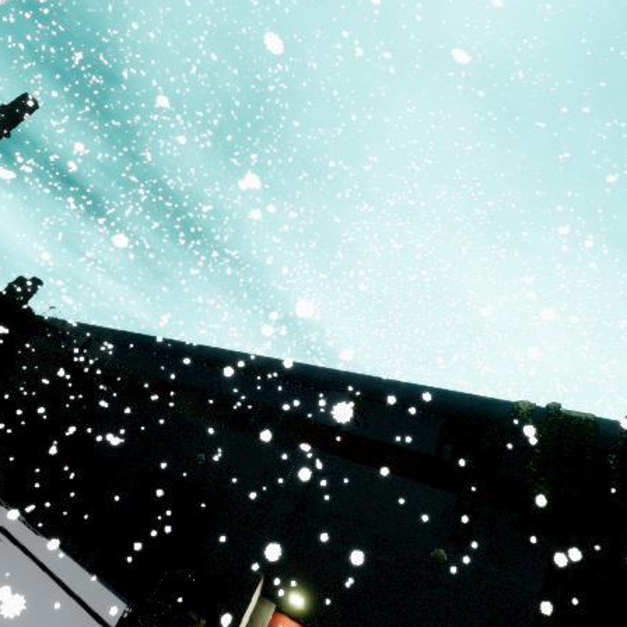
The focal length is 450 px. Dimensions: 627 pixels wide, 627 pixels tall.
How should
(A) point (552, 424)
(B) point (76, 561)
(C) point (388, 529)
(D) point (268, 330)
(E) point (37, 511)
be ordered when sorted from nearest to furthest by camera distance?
(D) point (268, 330) → (A) point (552, 424) → (C) point (388, 529) → (B) point (76, 561) → (E) point (37, 511)

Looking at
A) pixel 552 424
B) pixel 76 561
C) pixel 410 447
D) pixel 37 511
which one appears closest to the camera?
pixel 552 424

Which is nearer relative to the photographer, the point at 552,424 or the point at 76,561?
the point at 552,424

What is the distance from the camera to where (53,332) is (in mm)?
36605

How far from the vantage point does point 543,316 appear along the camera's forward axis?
4.19m

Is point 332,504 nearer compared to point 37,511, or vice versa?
point 332,504

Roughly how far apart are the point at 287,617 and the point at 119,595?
7789 millimetres

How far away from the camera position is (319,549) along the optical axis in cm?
1506

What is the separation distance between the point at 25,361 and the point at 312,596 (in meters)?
30.4

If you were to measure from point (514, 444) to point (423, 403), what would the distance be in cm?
349

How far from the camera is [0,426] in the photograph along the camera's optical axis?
16529 millimetres

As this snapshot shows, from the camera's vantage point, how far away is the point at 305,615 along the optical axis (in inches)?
551

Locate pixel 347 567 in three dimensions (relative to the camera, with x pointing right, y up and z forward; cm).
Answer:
(118, -815, 1421)

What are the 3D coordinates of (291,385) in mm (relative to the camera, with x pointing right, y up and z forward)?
(-841, -3344, 20464)

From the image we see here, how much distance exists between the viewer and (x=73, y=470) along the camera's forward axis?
24.5m

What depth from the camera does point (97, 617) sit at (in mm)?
14958

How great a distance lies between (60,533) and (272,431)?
35.9 feet

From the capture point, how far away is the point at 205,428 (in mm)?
21526

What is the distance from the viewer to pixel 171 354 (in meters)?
26.4

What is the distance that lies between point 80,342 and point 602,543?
32.3 meters

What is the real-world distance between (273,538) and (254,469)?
3.19m

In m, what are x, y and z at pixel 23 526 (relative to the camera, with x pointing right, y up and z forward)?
(-13.44, -10.14, 22.77)
